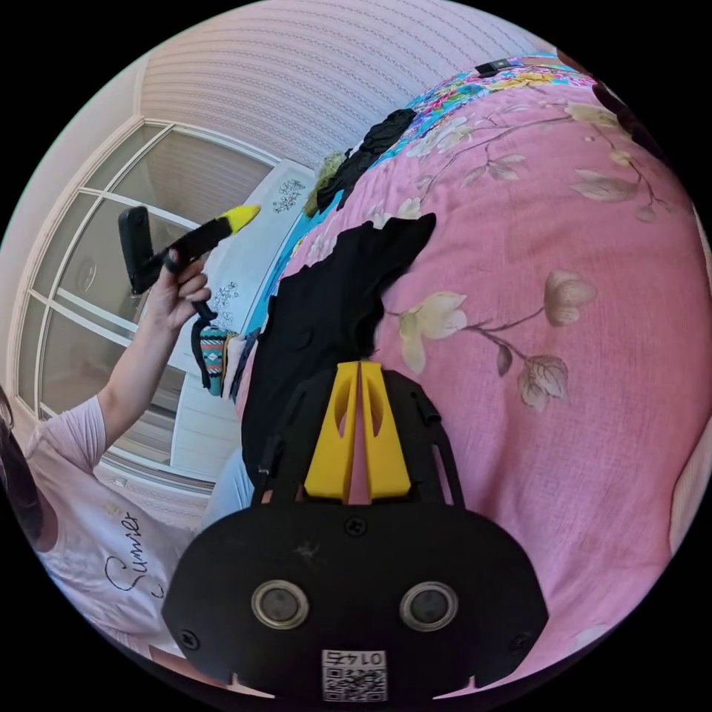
depth reading for the point at (426, 192)	0.204 meters
the point at (403, 314) depth value	0.166 meters
depth separation the point at (313, 549) to the point at (391, 213)	0.227 meters
camera-to-point at (309, 457) distance	0.068 meters
depth to the point at (452, 383)	0.113 meters
the point at (197, 460) to the point at (403, 314) straight line	2.065 meters
